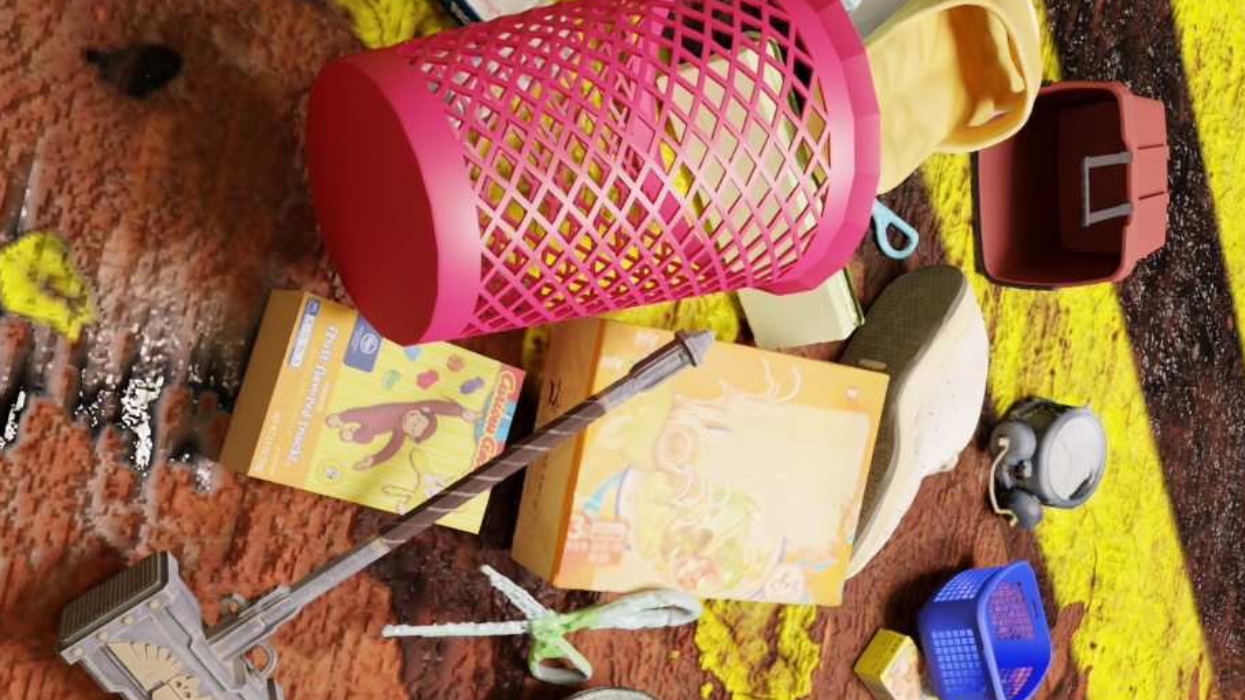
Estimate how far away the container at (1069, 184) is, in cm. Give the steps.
Edge pixels: (1069, 81), (1069, 287)
True size parallel to the image plane ≈ 14.7 cm
Size in the image = 287 - 81 = 206 px
Focal length ≈ 1260 px
Distance = focal length · true size / size in the image = 1260 · 14.7 / 206 = 89.9 cm
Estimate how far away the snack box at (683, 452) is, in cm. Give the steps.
Edge pixels: (538, 421), (866, 481)
True size parallel to the image plane ≈ 19.3 cm
Size in the image = √((866 - 538)² + (481 - 421)²) = 333 px
Distance = focal length · true size / size in the image = 1260 · 19.3 / 333 = 73.0 cm
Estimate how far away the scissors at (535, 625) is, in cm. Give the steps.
Edge pixels: (382, 633), (700, 603)
True size parallel to the image plane ≈ 17.1 cm
Size in the image = √((700 - 382)² + (633 - 603)²) = 319 px
Distance = focal length · true size / size in the image = 1260 · 17.1 / 319 = 67.5 cm
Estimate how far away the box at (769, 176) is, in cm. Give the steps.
Edge pixels: (713, 55), (818, 344)
True size parallel to the image plane ≈ 18.7 cm
Size in the image = √((818 - 713)² + (344 - 55)²) = 307 px
Distance = focal length · true size / size in the image = 1260 · 18.7 / 307 = 76.7 cm
